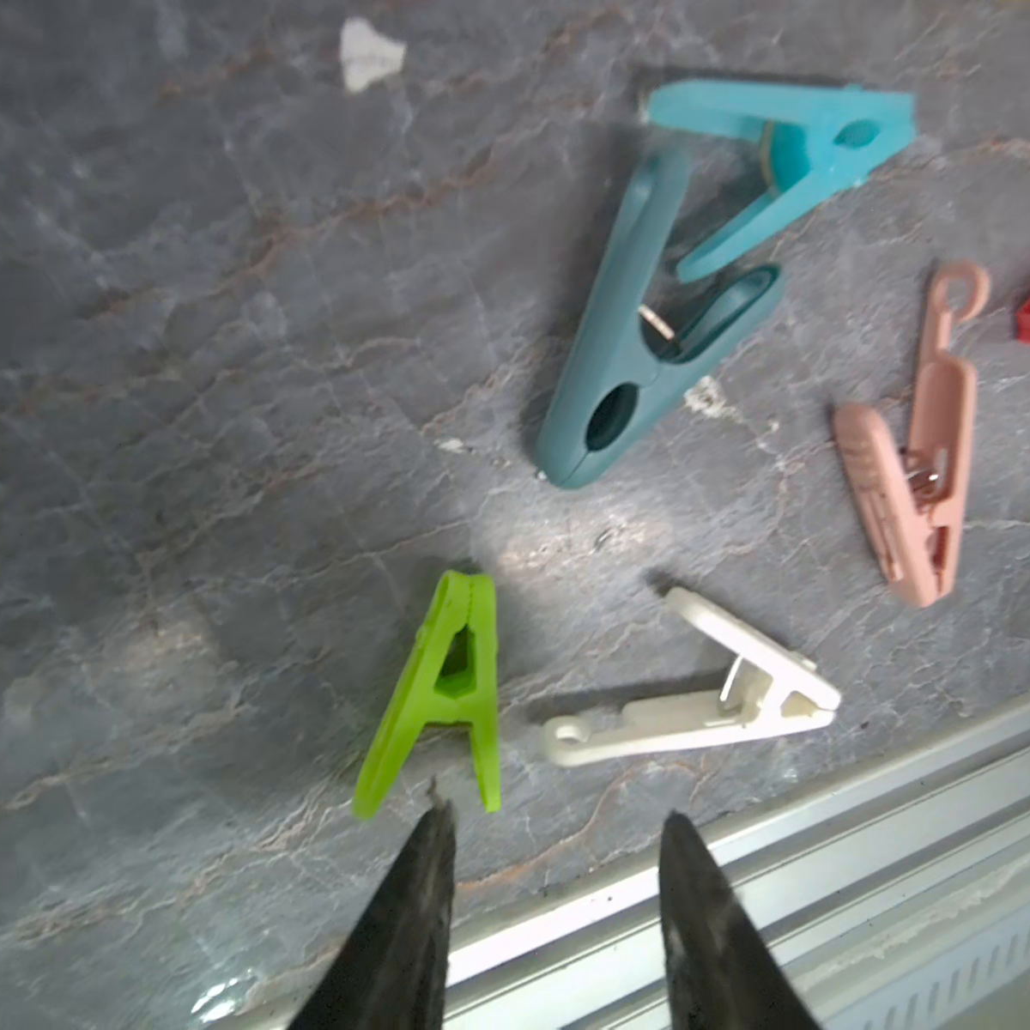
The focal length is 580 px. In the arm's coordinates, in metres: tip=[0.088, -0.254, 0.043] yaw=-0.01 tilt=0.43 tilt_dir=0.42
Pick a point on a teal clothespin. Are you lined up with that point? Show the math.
Teal clothespin: pixel (826, 134)
Where the gripper would land: (498, 729)
Error right in the image: about 0.065 m
Error up in the image: about 0.107 m
Image right, in the arm's axes = (cos(yaw), sin(yaw)) = (cos(-0.01), sin(-0.01)) = (1.000, -0.010)
Image up, in the arm's axes = (-sin(yaw), cos(yaw)) = (0.010, 1.000)
Move = error right * image right + error up * image up = 0.065 * (1.000, -0.010) + 0.107 * (0.010, 1.000) = (0.066, 0.106) m
Goal = tip + move = (0.088, -0.254) + (0.066, 0.106) = (0.154, -0.148) m
Distance to move = sqrt(0.066^2 + 0.106^2) = 0.125 m
Lined up (within 0.02 m)? 0.125 >= 0.02, so no
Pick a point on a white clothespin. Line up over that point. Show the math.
White clothespin: pixel (774, 699)
Where the gripper would land: (498, 729)
Error right in the image: about 0.065 m
Error up in the image: about -0.003 m
Image right, in the arm's axes = (cos(yaw), sin(yaw)) = (cos(-0.01), sin(-0.01)) = (1.000, -0.010)
Image up, in the arm's axes = (-sin(yaw), cos(yaw)) = (0.010, 1.000)
Move = error right * image right + error up * image up = 0.065 * (1.000, -0.010) + (-0.003) * (0.010, 1.000) = (0.065, -0.004) m
Goal = tip + move = (0.088, -0.254) + (0.065, -0.004) = (0.153, -0.258) m
Distance to move = sqrt(0.065^2 + (-0.004)^2) = 0.065 m
Lined up already (within 0.02 m)? 0.065 >= 0.02, so no
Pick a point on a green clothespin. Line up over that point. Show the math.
Green clothespin: pixel (448, 677)
Where the gripper would land: (498, 729)
Error right in the image: about -0.009 m
Error up in the image: about 0.012 m
Image right, in the arm's axes = (cos(yaw), sin(yaw)) = (cos(-0.01), sin(-0.01)) = (1.000, -0.010)
Image up, in the arm's axes = (-sin(yaw), cos(yaw)) = (0.010, 1.000)
Move = error right * image right + error up * image up = -0.009 * (1.000, -0.010) + 0.012 * (0.010, 1.000) = (-0.009, 0.012) m
Goal = tip + move = (0.088, -0.254) + (-0.009, 0.012) = (0.079, -0.242) m
Distance to move = sqrt((-0.009)^2 + 0.012^2) = 0.015 m
Lined up already (within 0.02 m)? 0.015 < 0.02, so yes
